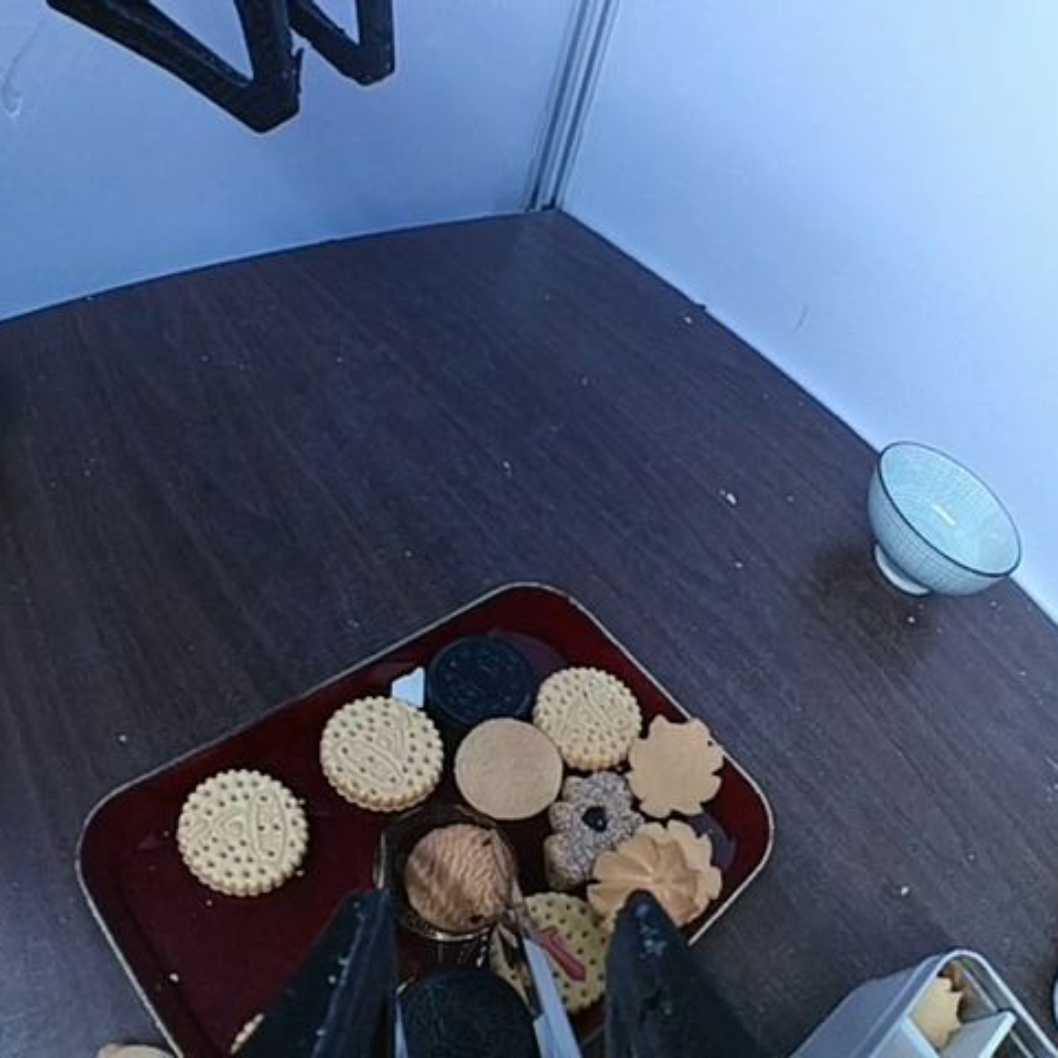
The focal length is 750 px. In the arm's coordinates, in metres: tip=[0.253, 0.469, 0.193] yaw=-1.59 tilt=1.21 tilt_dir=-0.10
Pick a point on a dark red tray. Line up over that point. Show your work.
Dark red tray: at (206, 957)
Spot straight below the gripper: (403, 1032)
Offset right in the image ~ -0.068 m
Offset up in the image ~ 0.021 m
Image right, in the arm's axes = (cos(yaw), sin(yaw)) = (cos(-1.59), sin(-1.59)) = (-0.019, -1.000)
Image up, in the arm's axes = (-sin(yaw), cos(yaw)) = (1.000, -0.019)
Move = offset right * image right + offset up * image up = -0.068 * (-0.019, -1.000) + 0.021 * (1.000, -0.019) = (0.022, 0.068) m
New position = tip + move = (0.253, 0.469) + (0.022, 0.068) = (0.275, 0.537) m
Length of the move = sqrt(0.022**2 + 0.068**2) = 0.071 m
Lined up already (within 0.02 m)? 0.071 >= 0.02, so no
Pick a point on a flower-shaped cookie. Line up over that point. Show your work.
Flower-shaped cookie: at (594, 816)
Spot straight below the gripper: (403, 1032)
Offset right in the image ~ 0.073 m
Offset up in the image ~ 0.088 m
Image right, in the arm's axes = (cos(yaw), sin(yaw)) = (cos(-1.59), sin(-1.59)) = (-0.019, -1.000)
Image up, in the arm's axes = (-sin(yaw), cos(yaw)) = (1.000, -0.019)
Move = offset right * image right + offset up * image up = 0.073 * (-0.019, -1.000) + 0.088 * (1.000, -0.019) = (0.087, -0.075) m
New position = tip + move = (0.253, 0.469) + (0.087, -0.075) = (0.340, 0.394) m
Length of the move = sqrt(0.087**2 + (-0.075)**2) = 0.115 m
Lined up already (within 0.02 m)? 0.115 >= 0.02, so no
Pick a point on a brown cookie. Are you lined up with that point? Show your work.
Brown cookie: at (505, 761)
Spot straight below the gripper: (403, 1032)
Offset right in the image ~ 0.037 m
Offset up in the image ~ 0.109 m
Image right, in the arm's axes = (cos(yaw), sin(yaw)) = (cos(-1.59), sin(-1.59)) = (-0.019, -1.000)
Image up, in the arm's axes = (-sin(yaw), cos(yaw)) = (1.000, -0.019)
Move = offset right * image right + offset up * image up = 0.037 * (-0.019, -1.000) + 0.109 * (1.000, -0.019) = (0.108, -0.039) m
New position = tip + move = (0.253, 0.469) + (0.108, -0.039) = (0.361, 0.430) m
Length of the move = sqrt(0.108**2 + (-0.039)**2) = 0.115 m
Lined up (within 0.02 m)? 0.115 >= 0.02, so no
